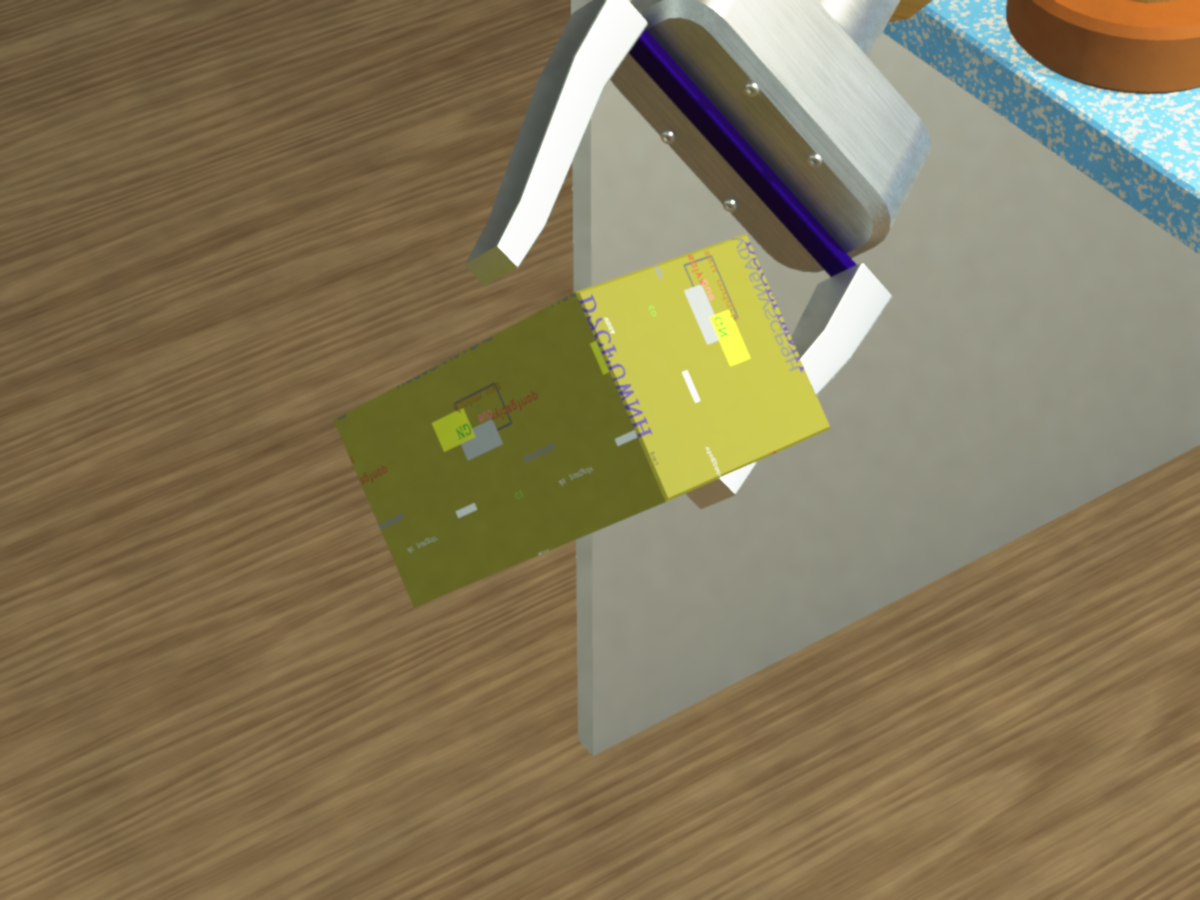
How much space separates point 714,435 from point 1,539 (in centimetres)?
140.1

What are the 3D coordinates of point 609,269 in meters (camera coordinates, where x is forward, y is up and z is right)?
(1.585, 0.113, 0.006)

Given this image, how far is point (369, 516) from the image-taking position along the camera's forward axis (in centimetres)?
206.7

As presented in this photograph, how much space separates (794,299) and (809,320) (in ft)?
2.696

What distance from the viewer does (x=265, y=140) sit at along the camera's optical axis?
2469 mm

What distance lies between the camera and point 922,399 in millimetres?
1860

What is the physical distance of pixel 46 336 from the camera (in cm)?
224.2

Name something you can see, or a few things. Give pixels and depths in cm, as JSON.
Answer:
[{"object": "box", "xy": [581, 418], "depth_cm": 74.0}]

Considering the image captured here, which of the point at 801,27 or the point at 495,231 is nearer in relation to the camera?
the point at 495,231

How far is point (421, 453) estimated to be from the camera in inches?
31.14

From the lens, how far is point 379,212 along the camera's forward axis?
2380mm

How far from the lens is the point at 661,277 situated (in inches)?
29.60

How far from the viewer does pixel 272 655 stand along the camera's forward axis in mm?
1949

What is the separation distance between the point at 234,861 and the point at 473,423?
109.2 cm

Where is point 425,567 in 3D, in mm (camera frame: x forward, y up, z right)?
(805, -37, -55)

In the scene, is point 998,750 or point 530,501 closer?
point 530,501

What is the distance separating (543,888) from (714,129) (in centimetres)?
99.5
